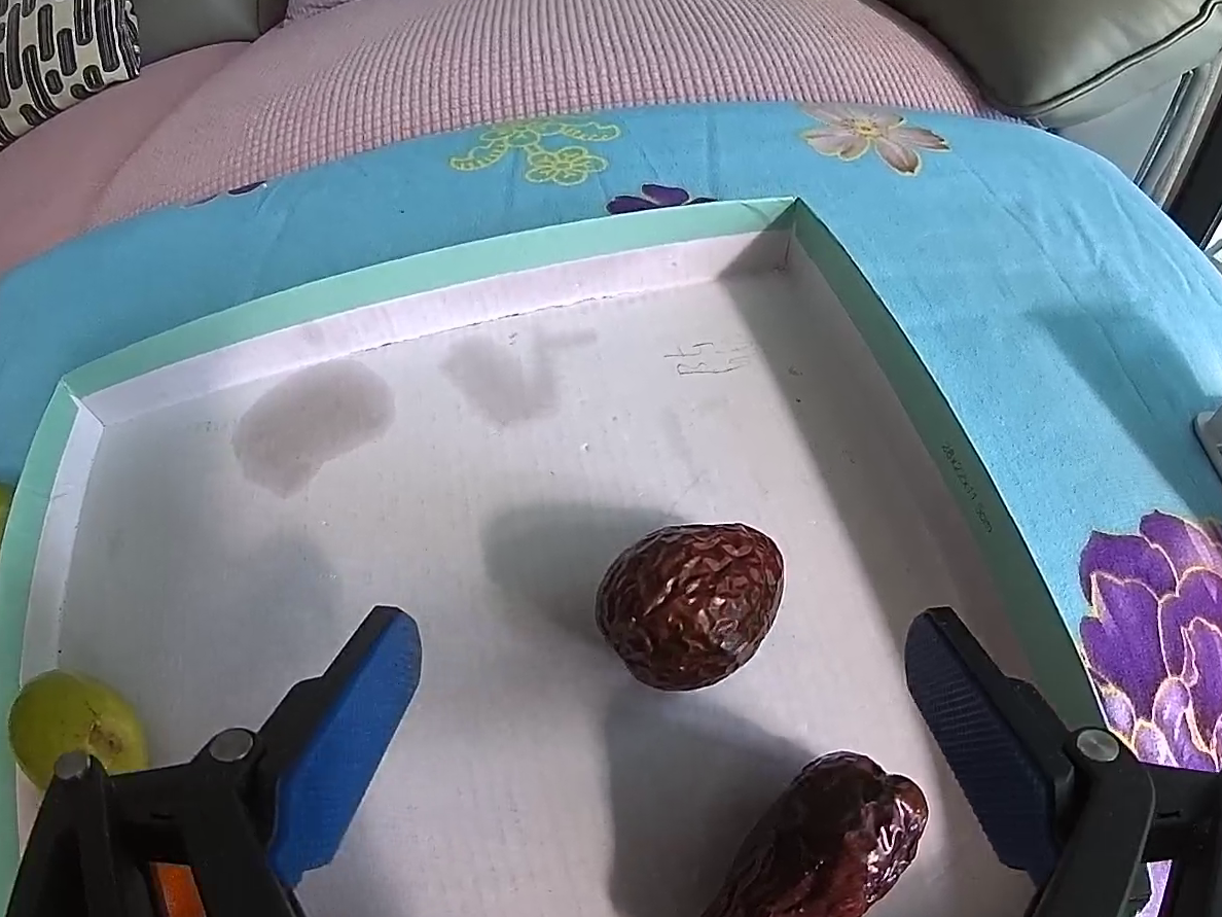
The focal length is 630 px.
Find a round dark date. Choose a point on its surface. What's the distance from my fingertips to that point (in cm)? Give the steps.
Where the fingertips would meet: at (663, 612), depth ≈ 12.9 cm
Round dark date: at (687, 602), depth ≈ 11.9 cm
Ahead = object depth − fingertip depth = 11.9 − 12.9 = -1.0 cm
Right of the fingertips ≈ 0.5 cm
Down from the fingertips ≈ -0.5 cm
Total distance = √(ahead² + right² + down²) = √((-1.0)² + 0.5² + (-0.5)²) = 1.2 cm
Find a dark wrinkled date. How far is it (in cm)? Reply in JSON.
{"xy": [841, 835], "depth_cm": 8.9}
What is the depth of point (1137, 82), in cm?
32.2
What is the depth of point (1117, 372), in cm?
19.3
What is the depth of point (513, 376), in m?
0.189
